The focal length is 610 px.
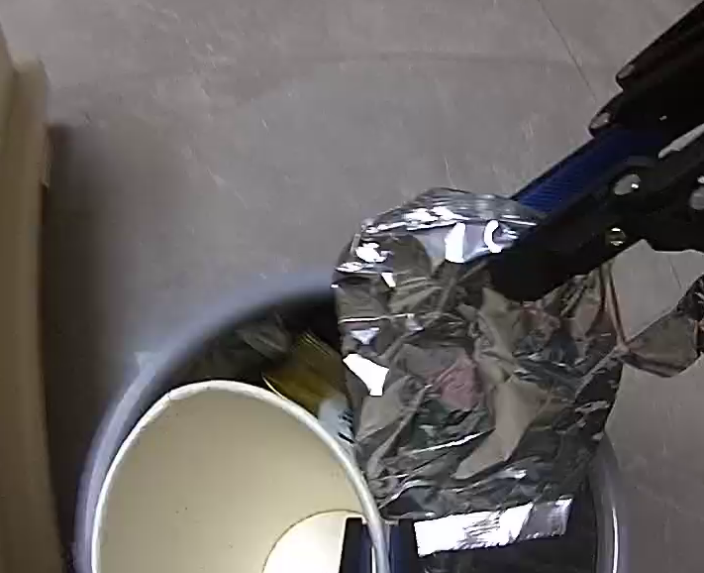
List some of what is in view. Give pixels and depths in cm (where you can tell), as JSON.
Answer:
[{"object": "foil", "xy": [476, 386]}, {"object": "grey floor", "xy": [277, 29], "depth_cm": 71.7}, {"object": "paper cup", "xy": [219, 533], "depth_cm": 14.5}]

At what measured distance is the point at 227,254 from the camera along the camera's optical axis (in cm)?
56.3

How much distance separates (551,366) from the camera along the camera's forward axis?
0.157 m

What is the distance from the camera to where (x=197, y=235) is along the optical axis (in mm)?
568

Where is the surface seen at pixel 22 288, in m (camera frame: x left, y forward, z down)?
(0.257, 0.430, -0.008)

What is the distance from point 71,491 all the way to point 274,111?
434 millimetres

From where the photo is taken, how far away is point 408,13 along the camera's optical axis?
2.514 feet

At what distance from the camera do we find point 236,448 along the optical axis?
14.0 centimetres

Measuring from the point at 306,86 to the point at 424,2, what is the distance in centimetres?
24.8

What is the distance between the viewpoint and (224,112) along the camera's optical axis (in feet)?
2.108

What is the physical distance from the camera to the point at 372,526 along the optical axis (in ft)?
0.368

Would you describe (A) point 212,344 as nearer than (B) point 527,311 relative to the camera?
No

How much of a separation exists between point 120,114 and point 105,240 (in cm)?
16.4

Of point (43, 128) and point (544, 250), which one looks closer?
point (544, 250)

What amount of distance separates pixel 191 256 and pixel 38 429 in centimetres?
22.0

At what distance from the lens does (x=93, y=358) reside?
0.500 meters

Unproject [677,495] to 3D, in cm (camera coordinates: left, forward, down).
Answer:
(-32.2, 51.4, 19.4)

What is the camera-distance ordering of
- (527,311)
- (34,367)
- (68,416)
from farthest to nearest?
(68,416)
(34,367)
(527,311)
